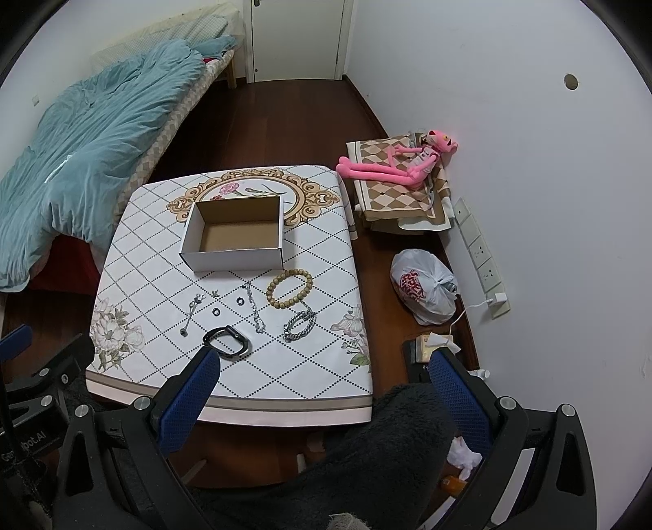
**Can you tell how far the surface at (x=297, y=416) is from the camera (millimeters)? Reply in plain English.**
Around 343 mm.

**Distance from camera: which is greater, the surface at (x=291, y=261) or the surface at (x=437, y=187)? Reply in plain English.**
The surface at (x=437, y=187), by depth.

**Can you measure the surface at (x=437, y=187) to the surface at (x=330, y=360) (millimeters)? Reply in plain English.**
Straight line: 802 mm.

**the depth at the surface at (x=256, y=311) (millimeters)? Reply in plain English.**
The surface at (x=256, y=311) sits about 413 mm away.

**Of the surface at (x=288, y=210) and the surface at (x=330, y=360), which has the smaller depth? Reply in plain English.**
Looks like the surface at (x=330, y=360).

